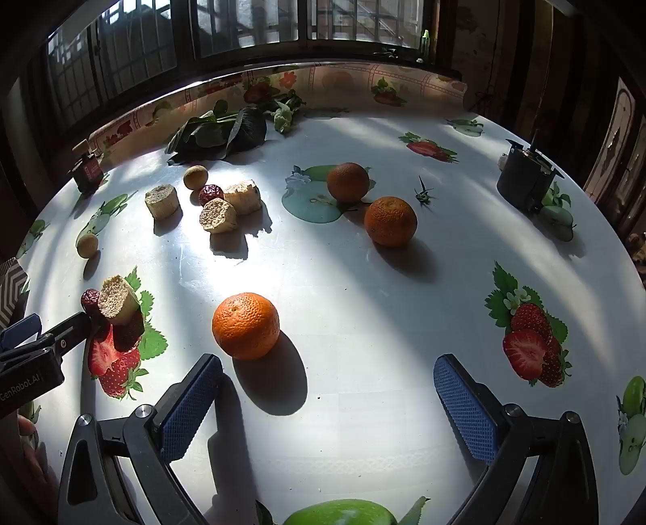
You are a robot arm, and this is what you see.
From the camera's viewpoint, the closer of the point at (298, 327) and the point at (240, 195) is the point at (298, 327).
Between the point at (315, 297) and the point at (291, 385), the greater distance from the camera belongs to the point at (315, 297).
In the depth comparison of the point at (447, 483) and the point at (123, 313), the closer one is the point at (447, 483).
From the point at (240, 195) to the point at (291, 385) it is 132 mm.
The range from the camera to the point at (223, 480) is 78 mm.
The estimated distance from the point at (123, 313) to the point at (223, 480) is 111 mm.
